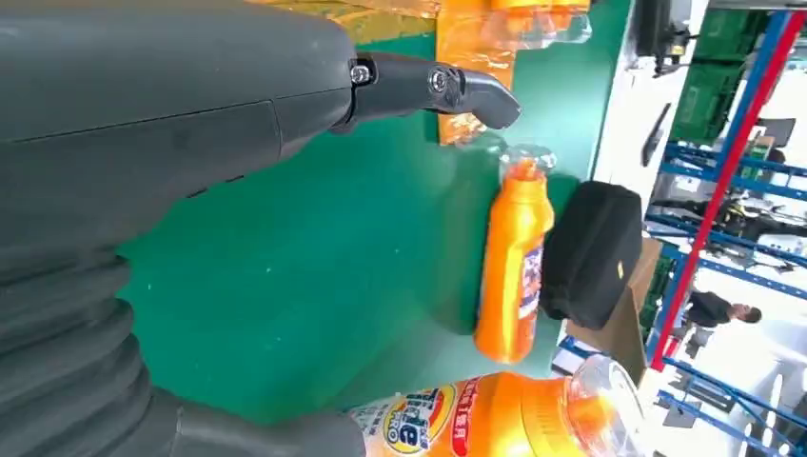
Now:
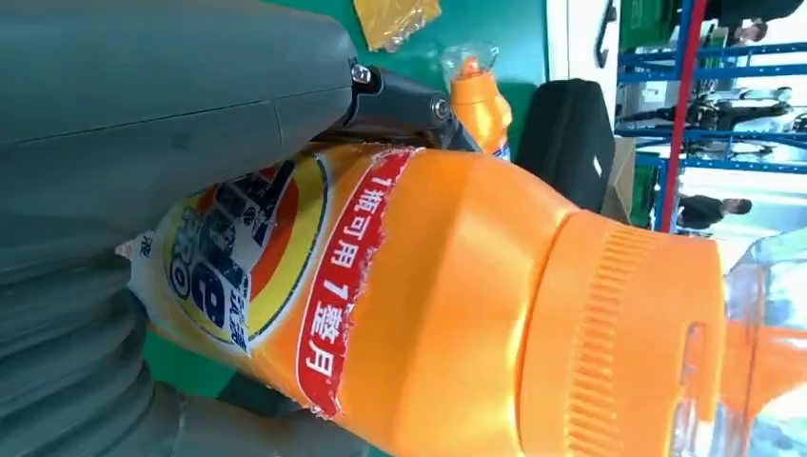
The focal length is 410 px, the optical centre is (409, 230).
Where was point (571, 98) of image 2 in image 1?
[610, 204]
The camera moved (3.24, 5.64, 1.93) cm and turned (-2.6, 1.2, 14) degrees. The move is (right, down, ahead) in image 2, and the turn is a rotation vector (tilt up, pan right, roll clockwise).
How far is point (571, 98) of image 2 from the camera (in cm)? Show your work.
Same point in image 1: (610, 204)
Lens distortion: small
With the camera's turn undone = (610, 204) rotated by (2.6, -1.2, -14) degrees = (586, 139)
Disparity in y = 139 - 98 = 41 px
Pixels from centre = 139 - 230 = -91 px
Depth = (focal length * move down - pixels from centre * move ahead) / disparity = (410 * 5.64 - (-91) * 1.93) / 41 = (2312.4 - (-175.63)) / 41 = 2488.03 / 41 = 60.7 cm
